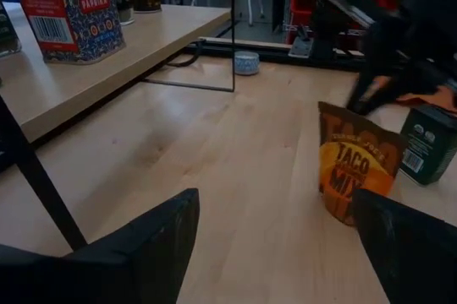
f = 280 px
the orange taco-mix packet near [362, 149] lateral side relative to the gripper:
right
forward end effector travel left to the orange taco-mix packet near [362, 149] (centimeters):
12.0
